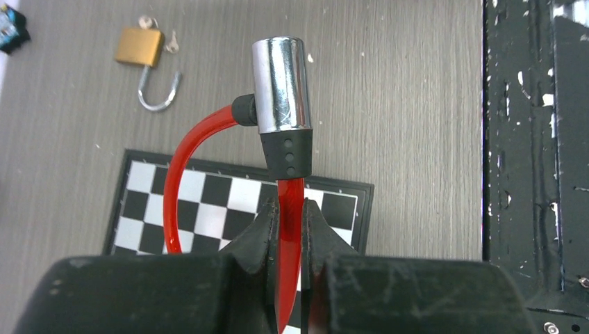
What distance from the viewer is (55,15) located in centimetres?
48.0

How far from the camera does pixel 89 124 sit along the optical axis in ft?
1.424

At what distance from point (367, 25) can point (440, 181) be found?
0.201 meters

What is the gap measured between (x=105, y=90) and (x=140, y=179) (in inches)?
6.40

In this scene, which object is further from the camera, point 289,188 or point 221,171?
point 221,171

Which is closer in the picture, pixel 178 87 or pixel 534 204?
pixel 534 204

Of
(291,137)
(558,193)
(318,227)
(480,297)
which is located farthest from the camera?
(558,193)

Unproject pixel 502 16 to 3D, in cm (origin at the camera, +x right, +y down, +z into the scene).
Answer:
(22.7, -16.5, 32.3)

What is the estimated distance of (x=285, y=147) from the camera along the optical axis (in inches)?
4.98

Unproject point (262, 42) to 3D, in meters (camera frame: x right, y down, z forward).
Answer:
(-0.013, -0.052, 0.123)

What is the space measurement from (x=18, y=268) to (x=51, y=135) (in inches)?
7.76

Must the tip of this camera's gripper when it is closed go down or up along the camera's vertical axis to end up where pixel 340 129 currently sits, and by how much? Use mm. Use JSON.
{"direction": "up", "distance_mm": 63}

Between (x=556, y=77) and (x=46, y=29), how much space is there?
70.2 centimetres

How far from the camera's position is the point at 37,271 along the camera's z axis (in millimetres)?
418

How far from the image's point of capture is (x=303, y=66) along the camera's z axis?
12.8 cm

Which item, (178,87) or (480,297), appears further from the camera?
(178,87)

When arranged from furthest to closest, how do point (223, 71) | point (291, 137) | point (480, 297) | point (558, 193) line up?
1. point (223, 71)
2. point (558, 193)
3. point (291, 137)
4. point (480, 297)

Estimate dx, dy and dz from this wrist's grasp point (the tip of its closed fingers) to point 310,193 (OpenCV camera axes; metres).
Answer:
(0.020, 0.010, 0.176)

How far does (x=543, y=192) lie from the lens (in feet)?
0.957

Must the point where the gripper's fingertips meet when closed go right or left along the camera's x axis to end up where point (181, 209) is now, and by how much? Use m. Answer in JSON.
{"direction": "left", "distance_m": 0.132}

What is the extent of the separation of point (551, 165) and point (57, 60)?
2.198 feet

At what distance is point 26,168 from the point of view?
0.450 m

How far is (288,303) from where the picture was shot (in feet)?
0.516

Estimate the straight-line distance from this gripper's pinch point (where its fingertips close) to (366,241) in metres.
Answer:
0.184

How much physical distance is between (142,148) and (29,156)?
0.200 m

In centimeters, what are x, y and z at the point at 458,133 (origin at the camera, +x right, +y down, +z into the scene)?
(17.5, -3.6, 31.8)

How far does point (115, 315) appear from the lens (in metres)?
0.030
